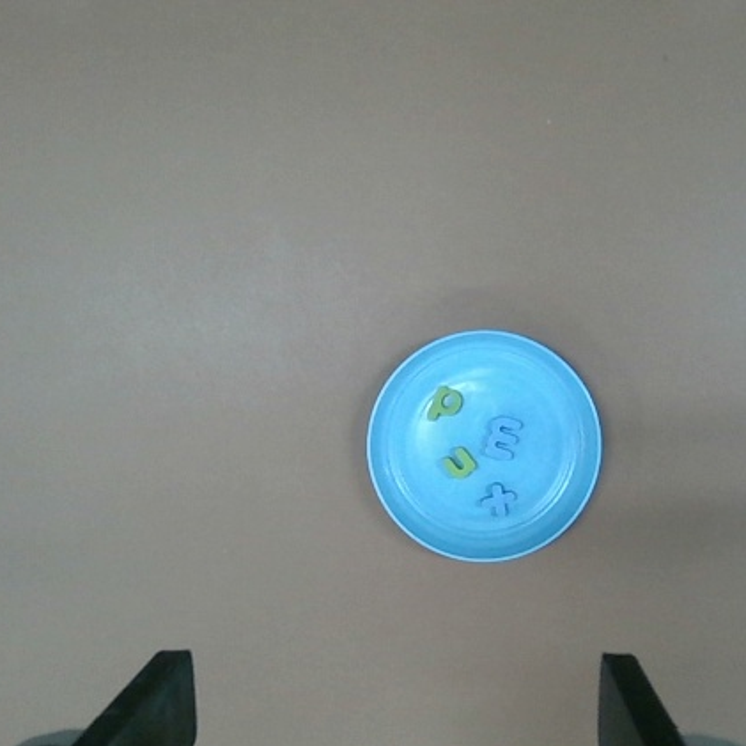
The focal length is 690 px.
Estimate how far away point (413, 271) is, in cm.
60.0
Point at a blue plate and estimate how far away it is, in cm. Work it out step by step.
Pixel: (482, 435)
Edge pixels: (402, 364), (566, 528)
Size in pixels = √((566 - 402)² + (528 - 364)²) = 232 px
True size ≈ 19.9 cm
Depth = focal length × true size / size in pixels = 690 × 19.9 / 232 = 59.2 cm
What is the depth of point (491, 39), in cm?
57.9
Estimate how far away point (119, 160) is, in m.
0.599
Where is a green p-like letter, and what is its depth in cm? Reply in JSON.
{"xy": [447, 399], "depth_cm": 60.4}
